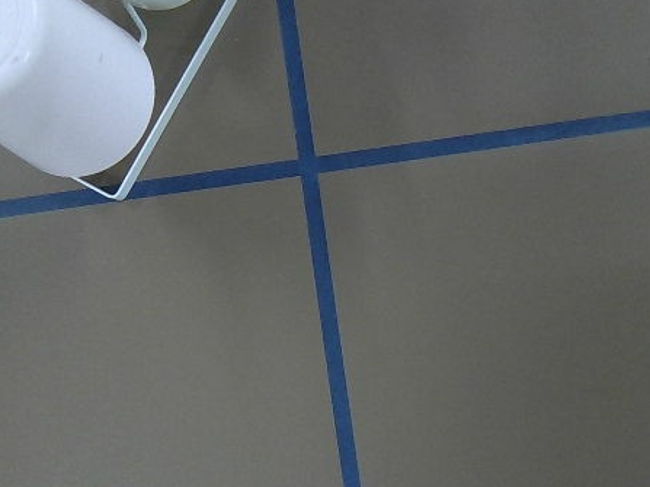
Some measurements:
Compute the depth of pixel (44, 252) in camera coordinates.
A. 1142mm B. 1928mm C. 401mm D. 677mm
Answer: C. 401mm
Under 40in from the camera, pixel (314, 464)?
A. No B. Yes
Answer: B. Yes
